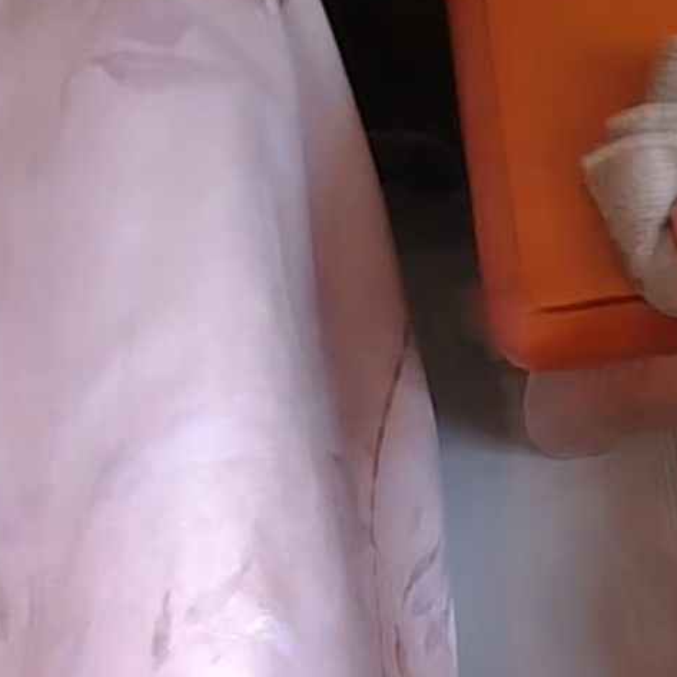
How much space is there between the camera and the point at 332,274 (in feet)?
1.31

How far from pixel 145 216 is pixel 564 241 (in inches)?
5.40

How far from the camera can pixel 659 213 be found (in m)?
0.27

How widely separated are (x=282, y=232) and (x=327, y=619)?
0.497ft

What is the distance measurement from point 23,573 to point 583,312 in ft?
0.61

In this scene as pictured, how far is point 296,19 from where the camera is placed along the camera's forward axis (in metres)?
0.36

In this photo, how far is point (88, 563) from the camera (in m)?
0.27

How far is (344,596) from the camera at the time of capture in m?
0.38

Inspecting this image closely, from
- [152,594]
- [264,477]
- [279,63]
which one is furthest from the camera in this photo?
[279,63]

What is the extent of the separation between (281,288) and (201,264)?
0.124 feet

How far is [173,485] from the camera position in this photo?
11.36 inches

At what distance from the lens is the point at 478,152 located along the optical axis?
0.33m

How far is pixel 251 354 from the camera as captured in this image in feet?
1.02

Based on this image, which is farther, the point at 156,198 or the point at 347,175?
the point at 347,175

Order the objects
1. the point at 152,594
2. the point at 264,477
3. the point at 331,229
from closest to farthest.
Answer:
1. the point at 152,594
2. the point at 264,477
3. the point at 331,229

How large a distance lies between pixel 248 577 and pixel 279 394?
0.213 feet

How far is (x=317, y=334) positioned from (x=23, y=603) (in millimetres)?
164

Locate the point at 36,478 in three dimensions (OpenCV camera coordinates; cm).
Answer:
(-8.8, 4.2, 28.1)

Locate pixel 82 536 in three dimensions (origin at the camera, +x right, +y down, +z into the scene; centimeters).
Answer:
(-7.4, 5.8, 27.5)

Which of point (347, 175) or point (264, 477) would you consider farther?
point (347, 175)

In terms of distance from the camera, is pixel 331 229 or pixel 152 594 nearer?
pixel 152 594

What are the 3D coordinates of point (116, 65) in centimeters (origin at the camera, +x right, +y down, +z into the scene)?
(-6.8, -8.6, 31.0)

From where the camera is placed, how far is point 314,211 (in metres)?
0.38
